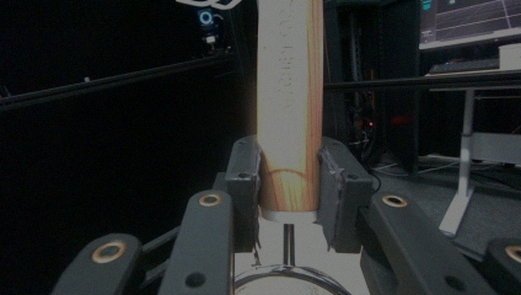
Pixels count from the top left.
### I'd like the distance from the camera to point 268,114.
Around 98 mm.

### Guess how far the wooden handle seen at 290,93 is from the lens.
Around 95 mm.

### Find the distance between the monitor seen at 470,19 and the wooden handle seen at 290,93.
Around 1495 mm.

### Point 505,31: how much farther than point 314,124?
Around 988 mm.

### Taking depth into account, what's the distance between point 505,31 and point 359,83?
Around 640 mm.

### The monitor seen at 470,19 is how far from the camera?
Around 1153 mm.

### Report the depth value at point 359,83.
Around 1072 mm.

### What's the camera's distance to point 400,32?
Around 1405 mm.

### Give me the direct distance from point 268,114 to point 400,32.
Around 1619 mm.

